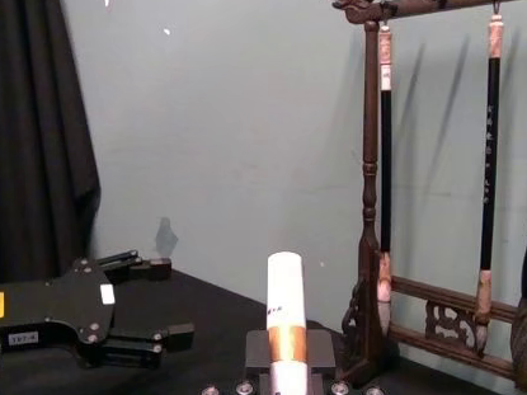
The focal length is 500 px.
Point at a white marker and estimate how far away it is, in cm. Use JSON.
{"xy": [286, 280], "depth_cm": 17.0}
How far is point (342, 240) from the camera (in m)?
0.554
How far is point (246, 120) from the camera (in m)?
0.638
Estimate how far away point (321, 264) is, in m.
0.580
